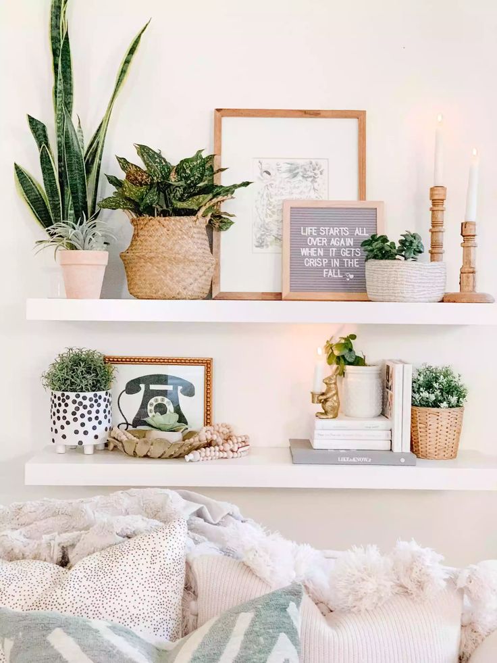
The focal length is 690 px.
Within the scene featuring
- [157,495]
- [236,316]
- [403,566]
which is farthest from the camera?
[236,316]

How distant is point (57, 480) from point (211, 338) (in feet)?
1.86

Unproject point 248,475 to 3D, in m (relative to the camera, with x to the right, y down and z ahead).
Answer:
(0.00, 0.37, 1.77)

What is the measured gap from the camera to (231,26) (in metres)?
1.93

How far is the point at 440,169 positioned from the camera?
182 centimetres

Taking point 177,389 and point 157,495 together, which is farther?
point 177,389

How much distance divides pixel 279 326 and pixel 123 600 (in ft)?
3.60

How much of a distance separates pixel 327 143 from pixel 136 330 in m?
0.76

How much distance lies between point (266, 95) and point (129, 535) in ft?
4.19

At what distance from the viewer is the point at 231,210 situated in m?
1.92

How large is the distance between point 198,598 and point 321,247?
1.07 meters

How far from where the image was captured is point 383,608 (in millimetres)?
1014

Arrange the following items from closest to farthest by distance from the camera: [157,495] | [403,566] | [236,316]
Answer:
[403,566]
[157,495]
[236,316]

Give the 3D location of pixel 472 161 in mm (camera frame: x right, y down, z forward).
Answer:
(574, -434, 1768)

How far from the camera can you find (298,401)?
1.98m

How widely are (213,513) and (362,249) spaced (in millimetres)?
825

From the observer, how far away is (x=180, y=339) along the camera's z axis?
1.98 metres

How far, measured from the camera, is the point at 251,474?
177cm

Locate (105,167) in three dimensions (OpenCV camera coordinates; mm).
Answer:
(-403, -463, 1947)

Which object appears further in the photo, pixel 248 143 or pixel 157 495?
pixel 248 143

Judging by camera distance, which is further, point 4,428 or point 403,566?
point 4,428

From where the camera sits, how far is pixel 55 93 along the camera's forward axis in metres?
1.85

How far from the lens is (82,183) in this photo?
1854mm
